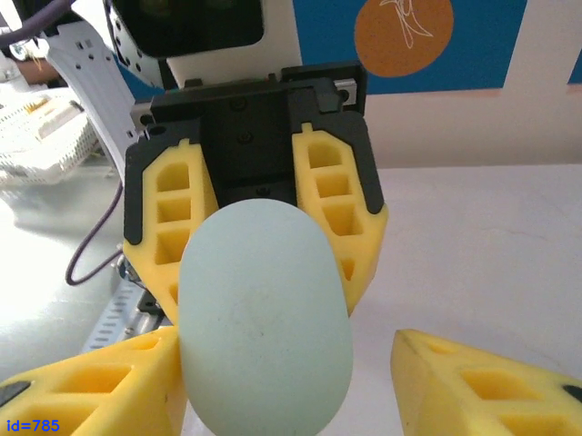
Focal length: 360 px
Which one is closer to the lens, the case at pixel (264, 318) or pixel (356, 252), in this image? the case at pixel (264, 318)
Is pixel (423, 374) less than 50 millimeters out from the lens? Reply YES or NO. NO
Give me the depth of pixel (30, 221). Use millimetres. 671 millimeters
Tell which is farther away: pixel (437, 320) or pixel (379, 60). pixel (379, 60)
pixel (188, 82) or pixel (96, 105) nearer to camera pixel (188, 82)
